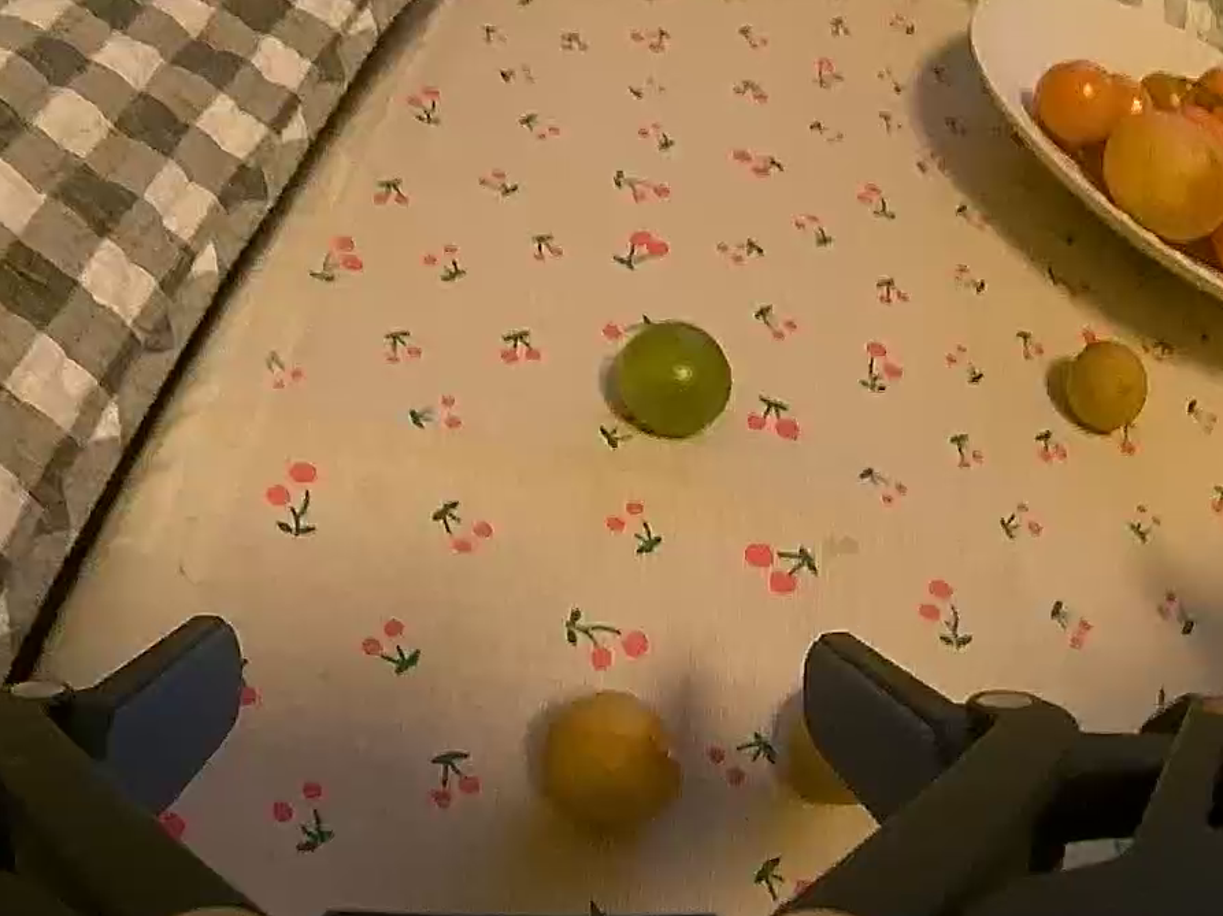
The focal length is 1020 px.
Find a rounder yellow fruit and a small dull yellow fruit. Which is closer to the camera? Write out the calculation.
Rounder yellow fruit: pixel (610, 757), depth ≈ 17.4 cm
Small dull yellow fruit: pixel (1103, 385), depth ≈ 25.6 cm
Depths: 17.4 < 25.6
Answer: rounder yellow fruit
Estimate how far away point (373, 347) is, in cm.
25.7
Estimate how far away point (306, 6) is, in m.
0.283
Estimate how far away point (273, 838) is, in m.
0.175
